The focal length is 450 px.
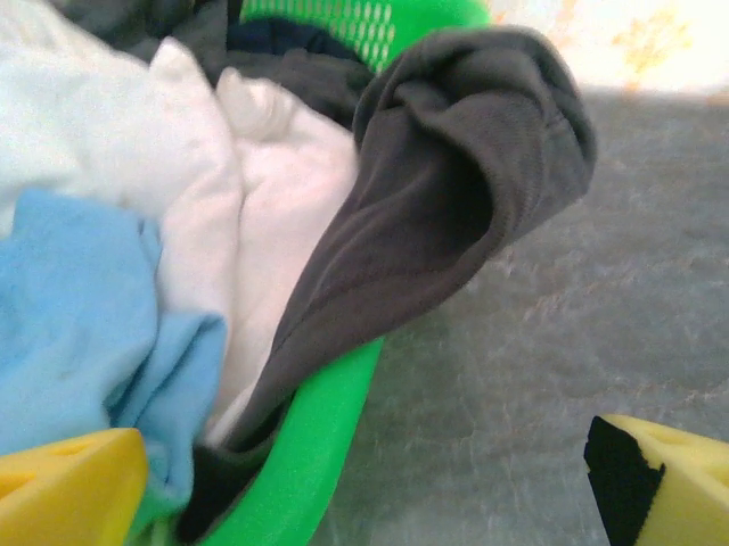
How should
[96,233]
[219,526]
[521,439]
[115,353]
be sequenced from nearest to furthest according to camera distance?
1. [219,526]
2. [115,353]
3. [96,233]
4. [521,439]

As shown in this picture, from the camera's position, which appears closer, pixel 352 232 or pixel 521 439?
pixel 352 232

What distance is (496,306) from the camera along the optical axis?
0.772ft

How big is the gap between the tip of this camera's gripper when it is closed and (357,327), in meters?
0.027

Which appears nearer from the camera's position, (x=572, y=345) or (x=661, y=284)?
(x=572, y=345)

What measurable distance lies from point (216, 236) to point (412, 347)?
0.355 feet

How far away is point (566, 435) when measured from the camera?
189 millimetres

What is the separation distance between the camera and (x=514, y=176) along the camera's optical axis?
109mm

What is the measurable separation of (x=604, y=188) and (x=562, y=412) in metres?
0.174

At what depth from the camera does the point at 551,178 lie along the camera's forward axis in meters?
0.122

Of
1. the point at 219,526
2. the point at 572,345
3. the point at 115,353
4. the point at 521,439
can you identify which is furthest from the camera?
the point at 572,345

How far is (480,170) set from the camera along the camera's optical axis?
11.1cm

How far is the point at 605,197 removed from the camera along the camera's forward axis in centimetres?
29.3

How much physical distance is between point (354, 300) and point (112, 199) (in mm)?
115

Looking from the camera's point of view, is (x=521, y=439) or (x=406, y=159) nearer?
(x=406, y=159)

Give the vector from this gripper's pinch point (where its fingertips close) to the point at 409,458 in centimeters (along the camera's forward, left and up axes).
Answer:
(9.1, -2.0, -4.2)

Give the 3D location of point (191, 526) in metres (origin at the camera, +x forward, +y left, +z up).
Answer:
(0.108, 0.041, -0.062)

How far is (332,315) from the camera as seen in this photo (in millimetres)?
114

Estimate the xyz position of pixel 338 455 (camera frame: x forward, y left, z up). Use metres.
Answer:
(0.104, 0.005, -0.042)

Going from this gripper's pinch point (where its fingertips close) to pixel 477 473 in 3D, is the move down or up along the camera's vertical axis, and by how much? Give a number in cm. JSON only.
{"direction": "down", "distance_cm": 4.6}

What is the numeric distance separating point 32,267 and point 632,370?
0.829ft

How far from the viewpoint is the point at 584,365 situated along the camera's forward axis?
211 mm

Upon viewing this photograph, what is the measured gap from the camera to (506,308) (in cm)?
23.4

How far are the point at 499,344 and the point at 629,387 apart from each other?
0.060 m

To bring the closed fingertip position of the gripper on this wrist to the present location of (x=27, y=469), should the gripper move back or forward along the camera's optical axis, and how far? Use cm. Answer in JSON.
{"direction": "back", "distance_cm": 2.0}

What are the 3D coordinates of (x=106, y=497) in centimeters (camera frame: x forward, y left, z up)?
(8.1, 4.6, -4.1)

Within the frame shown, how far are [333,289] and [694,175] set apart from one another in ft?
1.019
